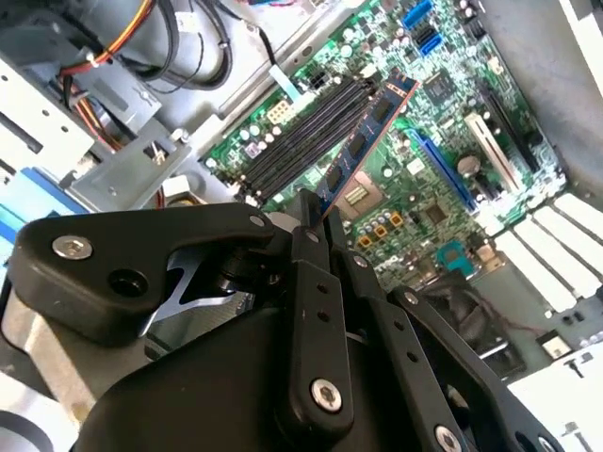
depth to the point at (303, 392) (inches) = 2.4
the point at (555, 188) camera range (inches) = 13.6
the point at (105, 271) or the point at (473, 407) nearer camera = point at (105, 271)
farther from camera (the point at (541, 264) vs the point at (217, 289)) = point at (541, 264)
the point at (541, 264) to the point at (247, 121) dist (inches) = 11.0
true distance the point at (105, 271) to the point at (473, 407) (inches) = 3.4
dist the point at (555, 188) to the point at (303, 392) (inches) = 14.8
